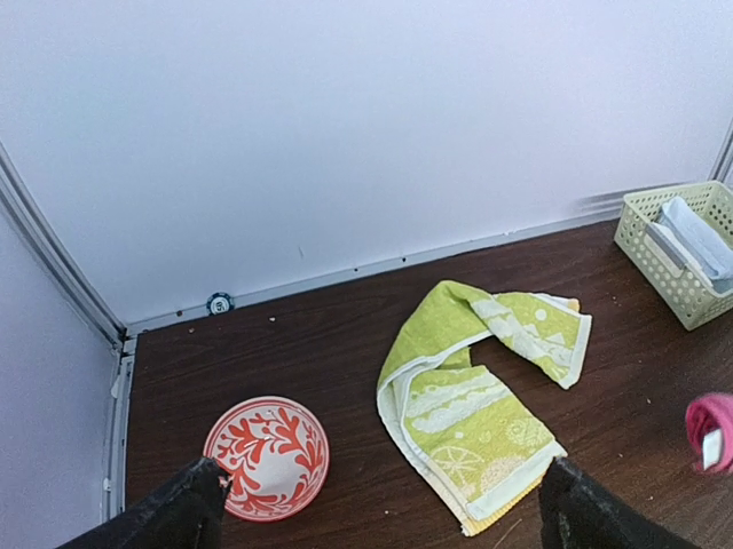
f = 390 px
Operator: As seen in the photo, which lies farther from the camera: the point at (573,264) or the point at (592,374)?
Robot: the point at (573,264)
Operator: Which is closer: the point at (514,136), the point at (257,418)?
Robot: the point at (257,418)
Operator: Check: the point at (212,411) nearer than 20 centimetres to camera? Reply YES or NO.
Robot: NO
Operator: How far does the point at (63,324) lie from the point of view of this shot, in centimetres?
Robot: 38.2 centimetres
Operator: Determine whether the point at (289,103) is located at a distance greater than 80 centimetres from the camera. Reply YES or NO.
Robot: NO
